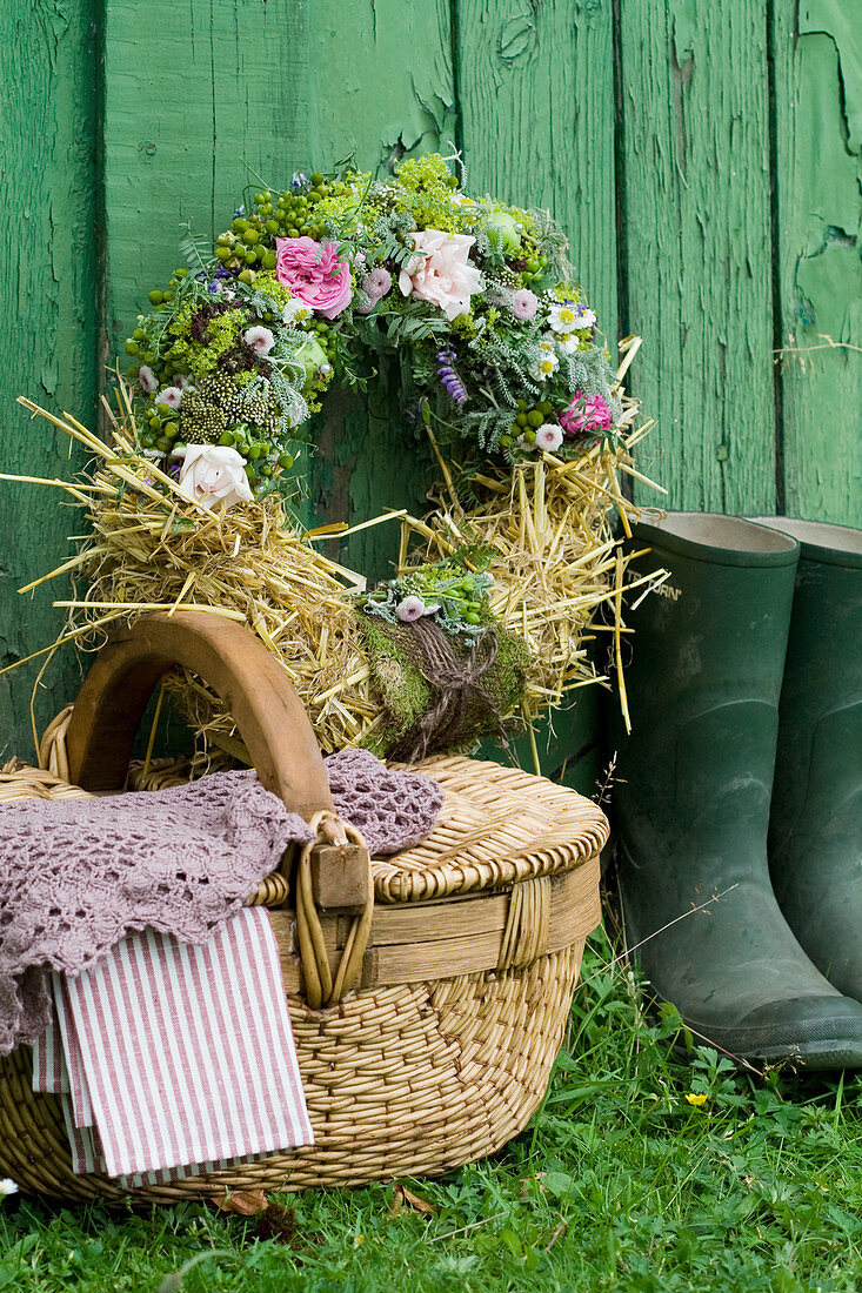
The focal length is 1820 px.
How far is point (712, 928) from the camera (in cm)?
137.8
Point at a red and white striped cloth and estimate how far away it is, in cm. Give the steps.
Position in the image: (176, 1056)
Edges: (67, 1125), (282, 987)
Span in pixels = sqrt((282 - 67)**2 + (1125 - 987)**2) = 255 px
True span ~ 14.3 cm
Depth = focal length * true span / span in pixels = 1820 * 14.3 / 255 = 102.1 cm
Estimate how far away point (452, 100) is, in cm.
144.6
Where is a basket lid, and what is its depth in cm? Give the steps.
Position in the image: (490, 832)
Edges: (372, 866), (594, 804)
Span in pixels = sqrt((594 - 372)**2 + (866 - 804)**2) = 230 px
True span ~ 14.5 cm
Depth = focal length * true span / span in pixels = 1820 * 14.5 / 230 = 114.7 cm
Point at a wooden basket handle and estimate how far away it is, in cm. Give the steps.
Position in the image: (224, 675)
Edges: (85, 681), (312, 732)
Span in pixels = sqrt((312 - 85)**2 + (732 - 681)**2) = 233 px
True span ~ 15.0 cm
Depth = focal length * true span / span in pixels = 1820 * 15.0 / 233 = 117.2 cm
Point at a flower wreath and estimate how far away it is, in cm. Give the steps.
Position in the image: (458, 393)
Edges: (307, 176), (441, 745)
Span in pixels = sqrt((441 - 307)**2 + (745 - 176)**2) = 585 px
True span ~ 42.2 cm
Depth = focal length * true span / span in pixels = 1820 * 42.2 / 585 = 131.3 cm
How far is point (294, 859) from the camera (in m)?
1.05
